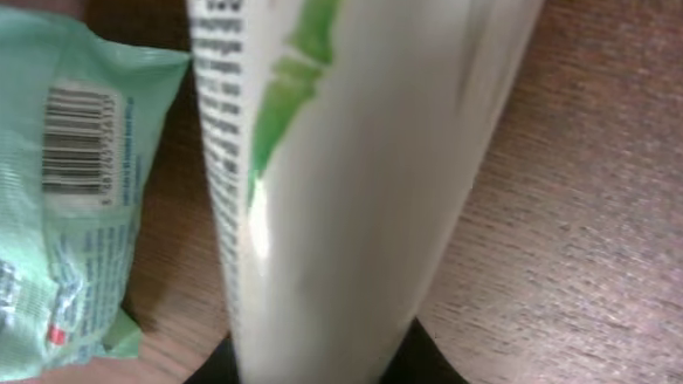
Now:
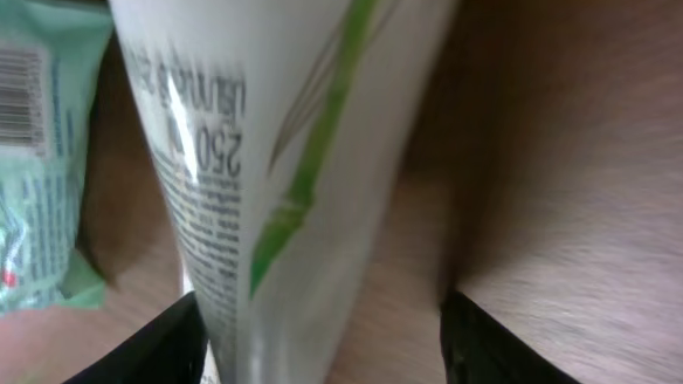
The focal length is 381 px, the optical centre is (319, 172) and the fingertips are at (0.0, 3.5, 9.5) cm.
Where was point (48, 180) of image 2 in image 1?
[112, 230]
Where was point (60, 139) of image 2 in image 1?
[127, 186]
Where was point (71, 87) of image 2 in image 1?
[143, 130]
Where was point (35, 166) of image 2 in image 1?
[100, 216]
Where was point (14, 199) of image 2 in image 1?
[75, 251]
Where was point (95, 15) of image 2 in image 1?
[168, 54]
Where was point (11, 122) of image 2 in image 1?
[80, 169]
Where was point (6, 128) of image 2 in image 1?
[74, 175]
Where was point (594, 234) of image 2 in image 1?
out of view
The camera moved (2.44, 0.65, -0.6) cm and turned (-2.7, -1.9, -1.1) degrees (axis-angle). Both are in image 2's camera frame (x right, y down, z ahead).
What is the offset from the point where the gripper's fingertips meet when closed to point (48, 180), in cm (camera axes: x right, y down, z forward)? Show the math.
In image 1: (112, 230)
Lens distortion: small
Corrected for the turn = (112, 230) rotated by (2.7, 1.9, 1.1) degrees = (128, 207)
Disparity in x = 128 - 48 = 80 px
Pixels from centre = 128 - 319 = -191 px
Depth = (focal length * move right - pixels from centre * move ahead) / disparity = (381 * 2.44 - (-191) * (-0.6)) / 80 = (929.64 - 114.6) / 80 = 815.04 / 80 = 10.2 cm
Right of the camera = (x - centre x) * depth / focal length = (48 - 319) * 10.2 / 381 = -7.3 cm
Down from the camera = (y - centre y) * depth / focal length = (180 - 172) * 10.2 / 381 = 0.2 cm
Offset = (right, down, depth) - fingertips = (-7.3, 0.2, 10.2) - (0.0, 3.5, 9.5) = (-7.3, -3.3, 0.7) cm
Between the fingers? no
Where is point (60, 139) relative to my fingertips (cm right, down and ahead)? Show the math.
In image 1: (127, 186)
Lens distortion: small
Corrected for the turn = (127, 186) rotated by (2.7, 1.9, 1.1) degrees = (143, 164)
Disparity in x = 143 - 60 = 83 px
Pixels from centre = 143 - 319 = -176 px
Depth = (focal length * move right - pixels from centre * move ahead) / disparity = (381 * 2.44 - (-176) * (-0.6)) / 83 = (929.64 - 105.6) / 83 = 824.04 / 83 = 9.9 cm
Right of the camera = (x - centre x) * depth / focal length = (60 - 319) * 9.9 / 381 = -6.7 cm
Down from the camera = (y - centre y) * depth / focal length = (139 - 172) * 9.9 / 381 = -0.9 cm
Offset = (right, down, depth) - fingertips = (-6.7, -0.9, 9.9) - (0.0, 3.5, 9.5) = (-6.7, -4.4, 0.4) cm
Between the fingers? no
